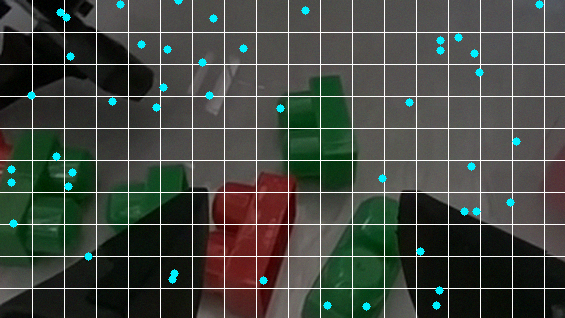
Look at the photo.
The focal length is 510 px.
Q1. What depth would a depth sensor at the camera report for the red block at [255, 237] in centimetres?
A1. 23.6 centimetres

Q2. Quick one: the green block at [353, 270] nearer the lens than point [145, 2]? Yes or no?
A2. yes

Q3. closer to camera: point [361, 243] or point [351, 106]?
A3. point [361, 243]

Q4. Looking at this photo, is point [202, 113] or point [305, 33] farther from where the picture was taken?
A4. point [305, 33]

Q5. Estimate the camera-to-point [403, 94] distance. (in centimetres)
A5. 36.0 centimetres

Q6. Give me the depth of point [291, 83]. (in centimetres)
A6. 35.5 centimetres

